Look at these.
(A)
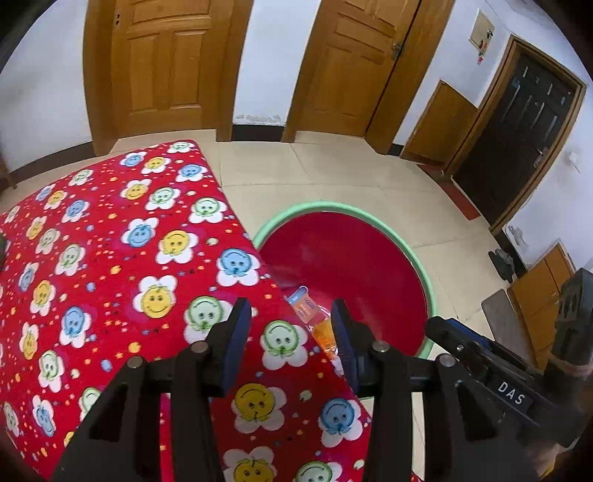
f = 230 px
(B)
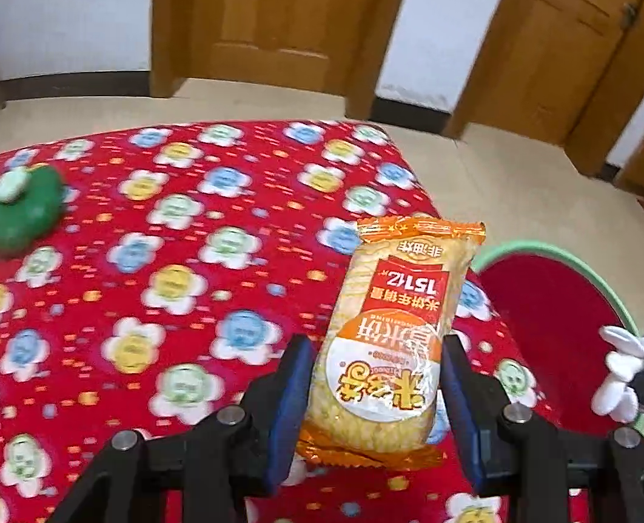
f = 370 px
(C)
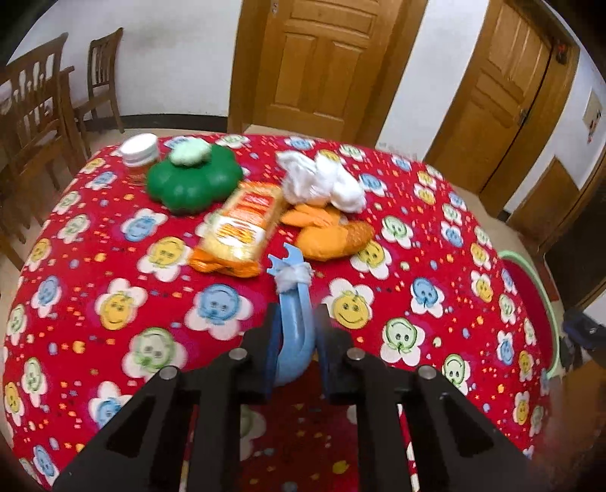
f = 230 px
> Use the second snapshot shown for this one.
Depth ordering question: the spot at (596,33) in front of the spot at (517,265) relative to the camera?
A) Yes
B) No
B
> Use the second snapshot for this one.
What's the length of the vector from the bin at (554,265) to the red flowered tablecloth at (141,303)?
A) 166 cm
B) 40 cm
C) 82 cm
B
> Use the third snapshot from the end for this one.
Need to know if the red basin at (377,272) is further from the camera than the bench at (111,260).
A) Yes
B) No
A
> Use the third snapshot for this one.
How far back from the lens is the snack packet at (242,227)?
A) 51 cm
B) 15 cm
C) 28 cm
B
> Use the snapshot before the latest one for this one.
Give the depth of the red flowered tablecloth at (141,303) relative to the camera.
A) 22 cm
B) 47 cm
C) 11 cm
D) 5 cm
A
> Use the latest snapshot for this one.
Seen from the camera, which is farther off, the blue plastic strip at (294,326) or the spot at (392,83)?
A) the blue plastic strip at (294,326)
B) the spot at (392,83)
B
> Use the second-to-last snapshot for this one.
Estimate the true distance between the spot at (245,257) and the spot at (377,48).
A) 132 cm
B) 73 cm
A
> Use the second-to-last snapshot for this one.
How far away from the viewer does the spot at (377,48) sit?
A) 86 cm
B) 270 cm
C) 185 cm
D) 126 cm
D
